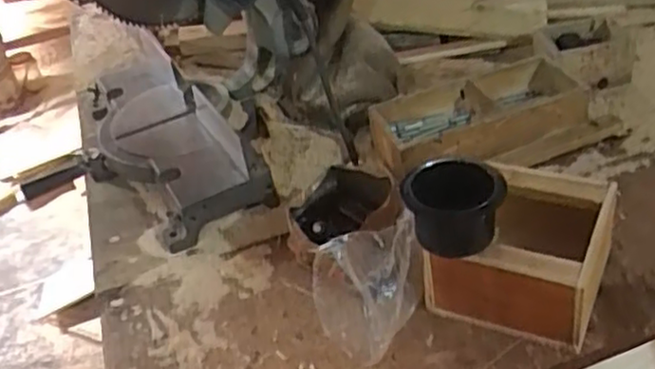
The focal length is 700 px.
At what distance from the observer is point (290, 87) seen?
1.021 meters

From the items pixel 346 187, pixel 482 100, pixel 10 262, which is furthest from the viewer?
pixel 10 262

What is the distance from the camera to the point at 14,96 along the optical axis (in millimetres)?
2516

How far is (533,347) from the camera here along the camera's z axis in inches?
27.69

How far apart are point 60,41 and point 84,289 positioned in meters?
1.228

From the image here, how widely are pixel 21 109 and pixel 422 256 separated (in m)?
2.107

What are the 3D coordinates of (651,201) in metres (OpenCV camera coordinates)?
(0.385, 0.020, 0.826)

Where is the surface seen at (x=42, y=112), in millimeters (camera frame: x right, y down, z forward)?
(-980, -246, 2391)

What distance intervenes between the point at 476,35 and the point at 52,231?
4.793 ft

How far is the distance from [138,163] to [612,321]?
24.74 inches

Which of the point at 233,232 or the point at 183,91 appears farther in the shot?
the point at 183,91

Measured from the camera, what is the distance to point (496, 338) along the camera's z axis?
716 millimetres

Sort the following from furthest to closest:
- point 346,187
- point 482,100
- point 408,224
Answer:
point 482,100 → point 346,187 → point 408,224

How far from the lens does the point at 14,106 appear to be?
96.73 inches

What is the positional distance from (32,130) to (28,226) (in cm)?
40.5

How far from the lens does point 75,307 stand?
1.757m

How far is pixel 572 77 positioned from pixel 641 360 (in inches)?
17.47

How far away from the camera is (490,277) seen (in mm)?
688

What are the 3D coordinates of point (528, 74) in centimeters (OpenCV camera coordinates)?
(28.0, -15.3, 97.2)

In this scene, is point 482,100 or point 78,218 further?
point 78,218

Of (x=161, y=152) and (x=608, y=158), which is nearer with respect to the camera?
(x=608, y=158)

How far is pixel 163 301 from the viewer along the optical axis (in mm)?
834

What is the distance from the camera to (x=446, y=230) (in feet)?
2.184
